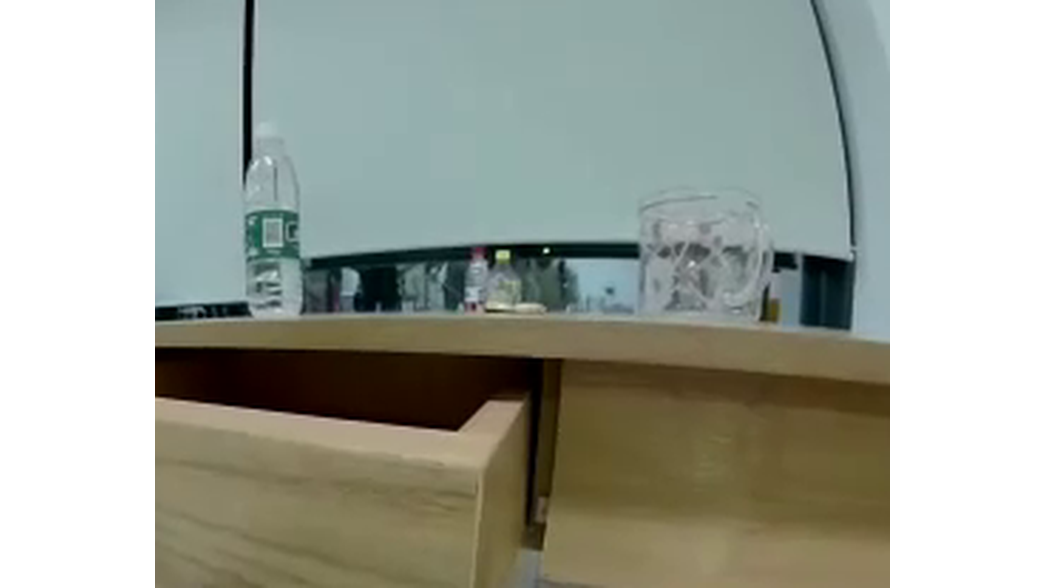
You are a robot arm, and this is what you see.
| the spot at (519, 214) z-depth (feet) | 4 |
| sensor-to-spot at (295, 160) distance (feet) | 4 |
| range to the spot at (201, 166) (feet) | 4 |
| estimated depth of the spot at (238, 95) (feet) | 4 |
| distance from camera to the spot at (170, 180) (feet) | 4 |
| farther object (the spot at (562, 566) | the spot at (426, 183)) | spot at (426, 183) |
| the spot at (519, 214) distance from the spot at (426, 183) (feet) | 1 |
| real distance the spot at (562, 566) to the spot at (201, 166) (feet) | 6 |
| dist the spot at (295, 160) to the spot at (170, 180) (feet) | 2 |
